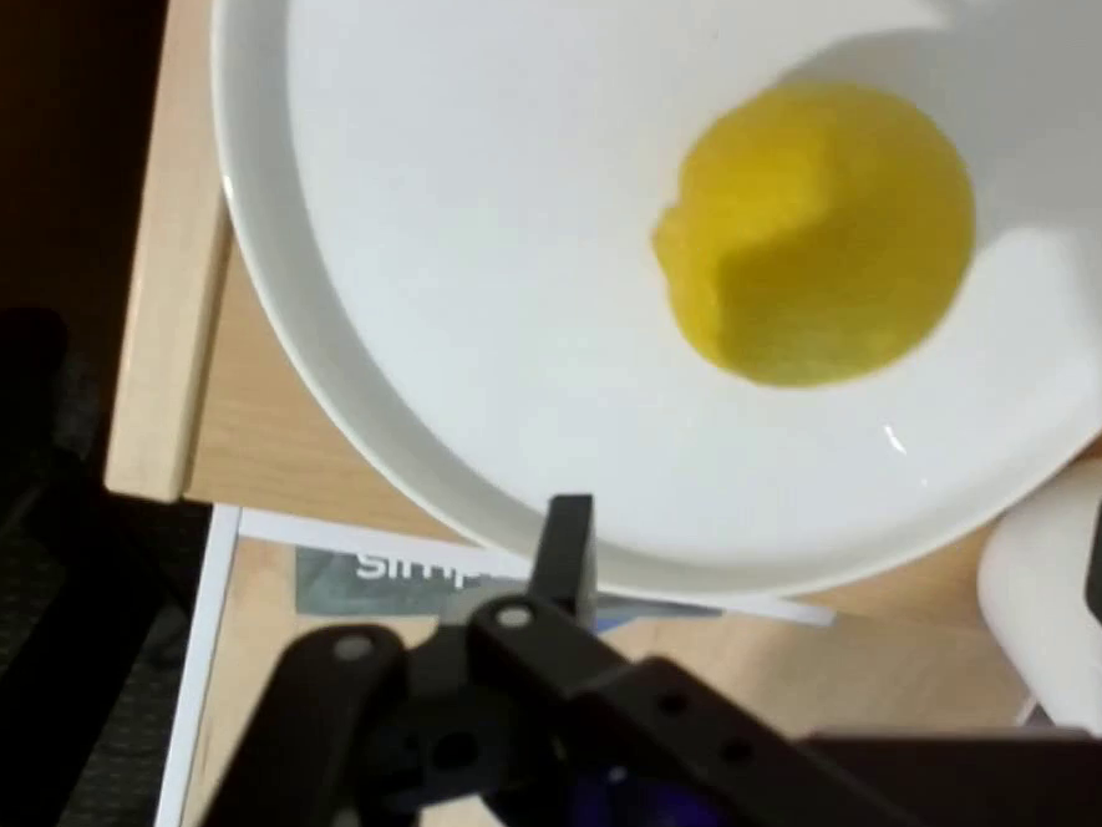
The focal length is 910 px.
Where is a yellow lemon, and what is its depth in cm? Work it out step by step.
Location: (818, 226)
Opposite edges: (681, 179), (954, 291)
Size in the image = √((954 − 681)² + (291 − 179)²) = 295 px
True size ≈ 7.1 cm
Depth = focal length × true size / size in the image = 910 × 7.1 / 295 = 21.9 cm
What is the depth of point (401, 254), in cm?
22.5
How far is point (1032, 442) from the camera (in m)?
0.287
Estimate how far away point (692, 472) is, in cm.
27.3
